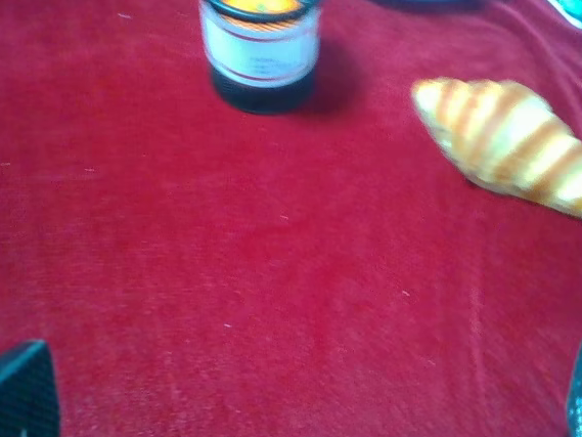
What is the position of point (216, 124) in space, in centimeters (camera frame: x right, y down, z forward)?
(-5.5, -6.9, 45.5)

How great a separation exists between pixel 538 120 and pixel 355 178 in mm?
127

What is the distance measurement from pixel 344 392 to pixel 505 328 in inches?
4.43

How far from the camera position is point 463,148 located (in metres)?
0.43

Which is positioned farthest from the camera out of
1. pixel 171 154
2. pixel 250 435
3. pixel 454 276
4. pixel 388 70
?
pixel 388 70

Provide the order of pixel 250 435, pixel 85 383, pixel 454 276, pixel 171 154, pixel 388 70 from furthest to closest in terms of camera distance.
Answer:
1. pixel 388 70
2. pixel 171 154
3. pixel 454 276
4. pixel 250 435
5. pixel 85 383

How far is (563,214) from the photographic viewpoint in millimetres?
437

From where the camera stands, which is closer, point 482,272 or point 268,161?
point 482,272

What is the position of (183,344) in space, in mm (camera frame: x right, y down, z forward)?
(-65, 76, 374)

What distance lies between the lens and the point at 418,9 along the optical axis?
0.52 meters

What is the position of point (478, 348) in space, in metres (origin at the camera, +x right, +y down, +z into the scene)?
(0.116, 0.080, 0.384)

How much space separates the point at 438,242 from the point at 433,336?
0.221 ft

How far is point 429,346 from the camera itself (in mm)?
383

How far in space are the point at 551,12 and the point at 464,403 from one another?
1.149ft

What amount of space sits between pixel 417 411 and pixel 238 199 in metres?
0.18

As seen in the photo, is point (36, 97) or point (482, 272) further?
point (36, 97)

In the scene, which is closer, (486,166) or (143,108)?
(486,166)

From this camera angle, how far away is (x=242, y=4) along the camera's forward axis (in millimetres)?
422

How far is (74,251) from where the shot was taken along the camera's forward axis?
0.40 meters

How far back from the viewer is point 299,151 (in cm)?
44.8

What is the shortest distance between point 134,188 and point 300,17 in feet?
0.52

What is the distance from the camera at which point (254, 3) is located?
0.42 m

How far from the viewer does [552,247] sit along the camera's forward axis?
0.42 m
